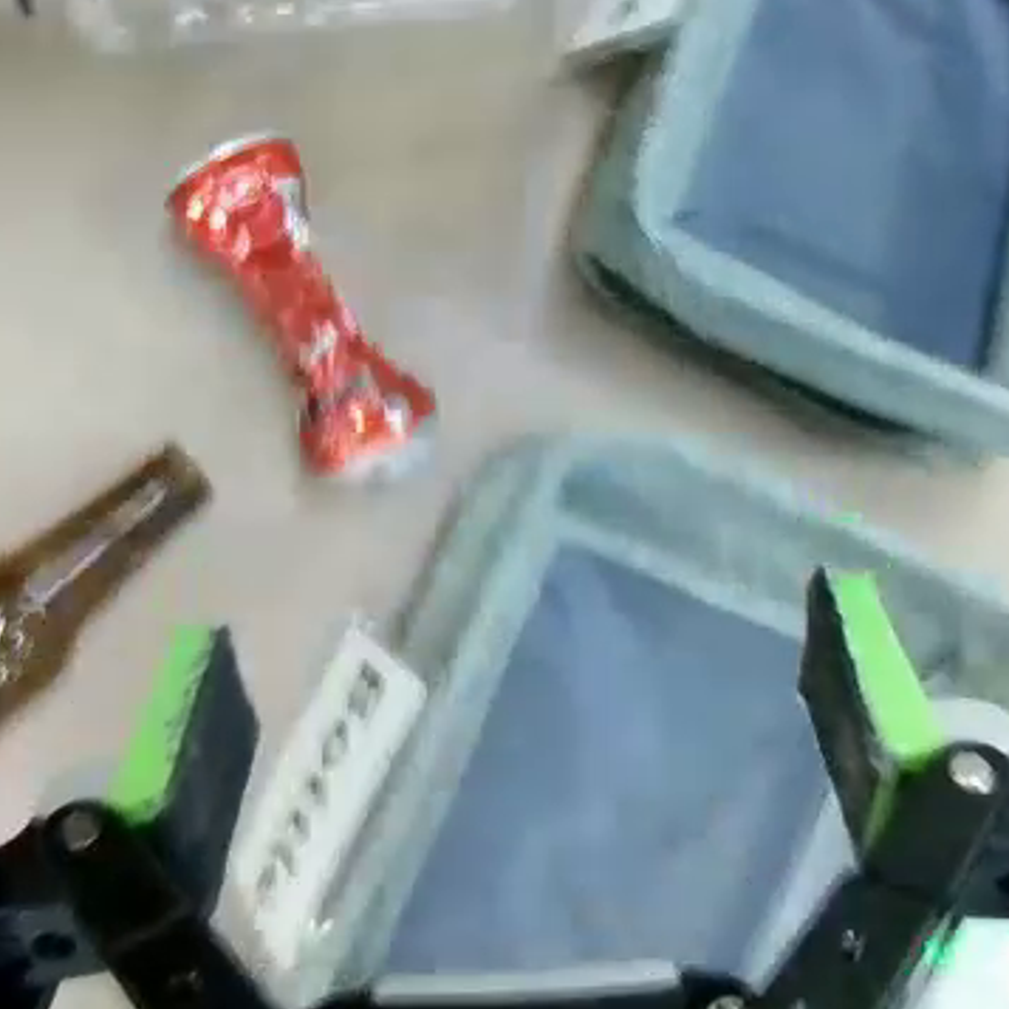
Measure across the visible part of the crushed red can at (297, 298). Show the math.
Real size: about 12.5 cm
Edges: (217, 151), (393, 471)
Apparent size = sqrt((393 - 217)^2 + (471 - 151)^2) = 365 px
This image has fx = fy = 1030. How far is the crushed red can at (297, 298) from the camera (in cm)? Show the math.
Depth = focal length * real size / apparent size = 1030 * 12.5 / 365 = 35.3 cm
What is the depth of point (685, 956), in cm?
37.3
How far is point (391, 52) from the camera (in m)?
0.407
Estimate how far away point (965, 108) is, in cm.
45.7
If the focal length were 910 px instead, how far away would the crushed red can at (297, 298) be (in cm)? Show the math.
Depth = focal length * real size / apparent size = 910 * 12.5 / 365 = 31.2 cm
